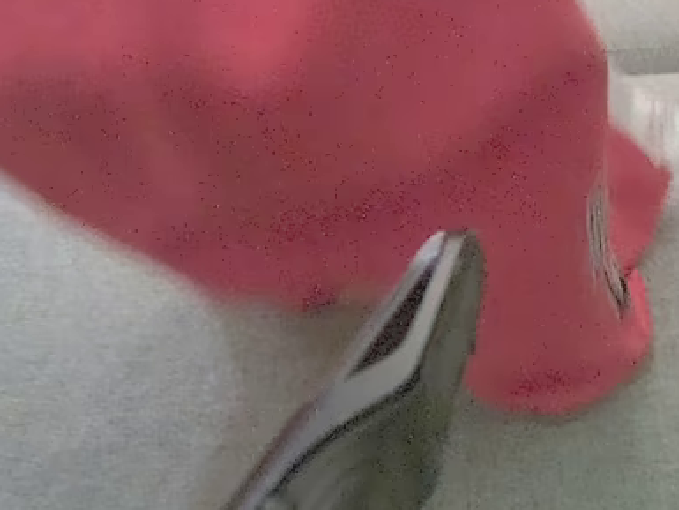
Prompt: Next: depth of pixel <261, 348> minus depth of pixel <390, 426>. Tell me briefly.
Response: Roughly 21.8 cm farther from the camera.

Prompt: does pixel <669, 507> exceed 10 cm in distance from the camera
Reply YES or NO.
Response: YES

Prompt: Can you tell how far pixel <104, 332> is from the camera? Answer in a sentence.
Response: Its depth is about 32.8 cm.

Prompt: Out of pixel <290, 461> and pixel <593, 403>, which one is the farther away? Answer in a sentence.
Response: Pixel <593, 403>, it's more distant.

Prompt: Calculate the distance from pixel <514, 175> to pixel <261, 348>. Answer in a sentence.
Response: I'd say 12.4 cm.

